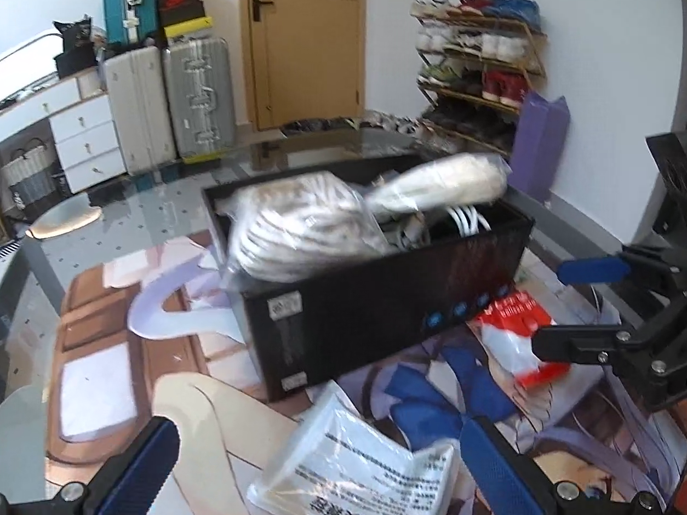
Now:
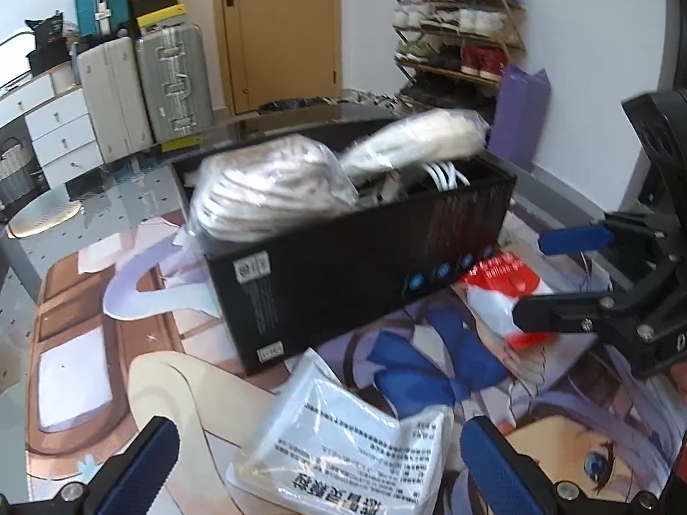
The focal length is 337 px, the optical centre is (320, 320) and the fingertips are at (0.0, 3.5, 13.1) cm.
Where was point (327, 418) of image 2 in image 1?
[346, 447]
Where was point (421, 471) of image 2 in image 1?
[430, 500]
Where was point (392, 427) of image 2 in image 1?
[405, 458]
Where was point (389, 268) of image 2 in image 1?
[410, 306]
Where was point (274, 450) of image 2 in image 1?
[294, 474]
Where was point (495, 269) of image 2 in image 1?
[509, 309]
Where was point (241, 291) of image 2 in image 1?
[273, 326]
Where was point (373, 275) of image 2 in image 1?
[395, 313]
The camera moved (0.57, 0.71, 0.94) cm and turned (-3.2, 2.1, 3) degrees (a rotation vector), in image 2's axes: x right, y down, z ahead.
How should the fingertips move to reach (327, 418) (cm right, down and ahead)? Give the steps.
Match in image 1: (346, 447)
Lens distortion: too large to triangulate
Depth by eye ≈ 13.3 cm
Right of the camera = (x − centre x) × depth / focal length = (327 − 320) × 13.3 / 337 = 0.3 cm
Down from the camera = (y − centre y) × depth / focal length = (418 − 320) × 13.3 / 337 = 3.9 cm
Offset = (right, down, depth) − fingertips = (0.3, 3.9, 13.3) − (0.0, 3.5, 13.1) = (0.3, 0.4, 0.2) cm
Between the fingers? yes
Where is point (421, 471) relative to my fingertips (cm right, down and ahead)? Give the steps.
Match in image 1: (430, 500)
Lens distortion: too large to triangulate
Depth by eye ≈ 11.8 cm
Right of the camera ≈ 3.9 cm
Down from the camera ≈ 5.9 cm
Offset = (right, down, depth) − fingertips = (3.9, 5.9, 11.8) − (0.0, 3.5, 13.1) = (3.9, 2.4, -1.3) cm
Between the fingers? no
